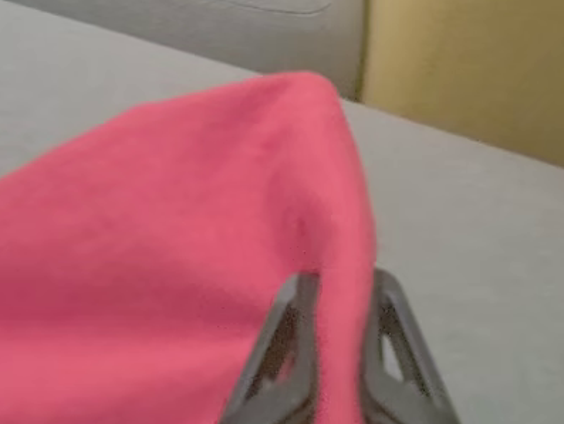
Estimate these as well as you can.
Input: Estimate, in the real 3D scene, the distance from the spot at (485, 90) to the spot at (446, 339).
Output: 279 mm
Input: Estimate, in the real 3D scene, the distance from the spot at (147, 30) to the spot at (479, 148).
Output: 258 mm
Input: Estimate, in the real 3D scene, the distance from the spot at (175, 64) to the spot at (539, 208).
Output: 187 mm
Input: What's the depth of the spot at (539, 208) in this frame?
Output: 327 mm
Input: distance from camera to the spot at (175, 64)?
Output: 344 mm
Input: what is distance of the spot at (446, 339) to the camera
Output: 233 mm
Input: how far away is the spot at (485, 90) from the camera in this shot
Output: 469 mm
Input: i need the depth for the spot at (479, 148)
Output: 374 mm
